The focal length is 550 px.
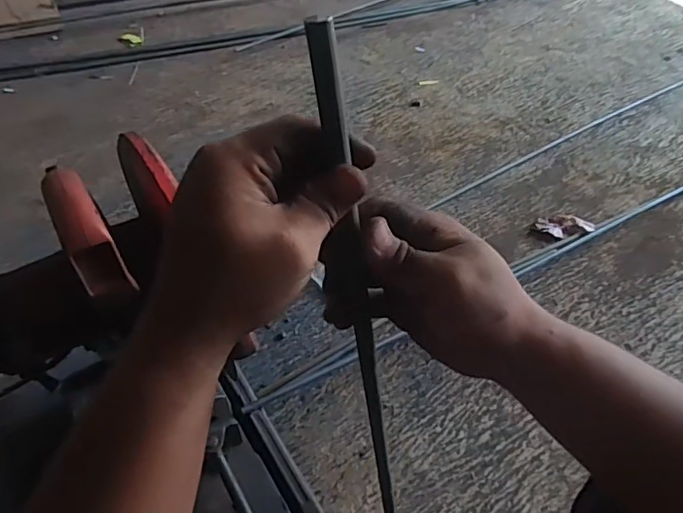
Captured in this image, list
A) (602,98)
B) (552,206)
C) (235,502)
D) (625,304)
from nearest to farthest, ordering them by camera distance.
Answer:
(235,502) < (625,304) < (552,206) < (602,98)

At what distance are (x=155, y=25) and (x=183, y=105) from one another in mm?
463

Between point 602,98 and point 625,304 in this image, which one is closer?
point 625,304

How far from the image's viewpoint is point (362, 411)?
2.983 feet

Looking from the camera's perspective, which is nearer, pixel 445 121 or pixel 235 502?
pixel 235 502

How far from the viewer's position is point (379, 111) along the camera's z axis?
150.8 cm

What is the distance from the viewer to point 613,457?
1.009 feet

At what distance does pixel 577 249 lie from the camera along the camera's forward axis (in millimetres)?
1157

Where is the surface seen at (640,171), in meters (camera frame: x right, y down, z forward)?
(0.738, -0.210, 1.333)

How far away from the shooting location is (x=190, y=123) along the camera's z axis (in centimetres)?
148.8

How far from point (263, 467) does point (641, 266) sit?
2.852 feet

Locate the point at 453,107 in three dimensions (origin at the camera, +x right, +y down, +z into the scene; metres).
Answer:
(0.314, -0.416, 1.523)

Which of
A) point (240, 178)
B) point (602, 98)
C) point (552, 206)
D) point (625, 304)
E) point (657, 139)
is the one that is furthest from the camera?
point (602, 98)

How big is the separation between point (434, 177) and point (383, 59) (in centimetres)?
57.7

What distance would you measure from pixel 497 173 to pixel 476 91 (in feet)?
1.190

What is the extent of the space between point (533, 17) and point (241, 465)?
5.798 ft

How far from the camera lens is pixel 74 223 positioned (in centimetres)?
42.0

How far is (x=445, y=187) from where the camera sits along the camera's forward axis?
4.256ft

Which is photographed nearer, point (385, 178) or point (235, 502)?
point (235, 502)

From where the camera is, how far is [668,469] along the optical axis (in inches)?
11.65

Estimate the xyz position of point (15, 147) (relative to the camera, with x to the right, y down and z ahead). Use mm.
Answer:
(-812, -270, 1390)

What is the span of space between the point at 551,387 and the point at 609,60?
169.6cm

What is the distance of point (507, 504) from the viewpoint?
0.818 meters
